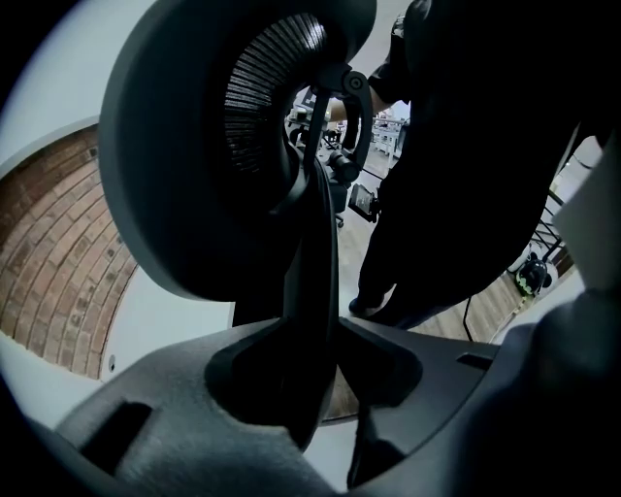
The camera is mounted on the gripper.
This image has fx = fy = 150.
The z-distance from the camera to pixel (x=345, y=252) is 54.4 in.
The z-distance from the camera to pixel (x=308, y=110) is 11.0 in.
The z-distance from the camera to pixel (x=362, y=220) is 67.2 in.
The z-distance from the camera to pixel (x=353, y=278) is 46.8 in.
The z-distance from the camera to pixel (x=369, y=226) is 64.3 in.
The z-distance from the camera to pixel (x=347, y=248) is 56.1 in.
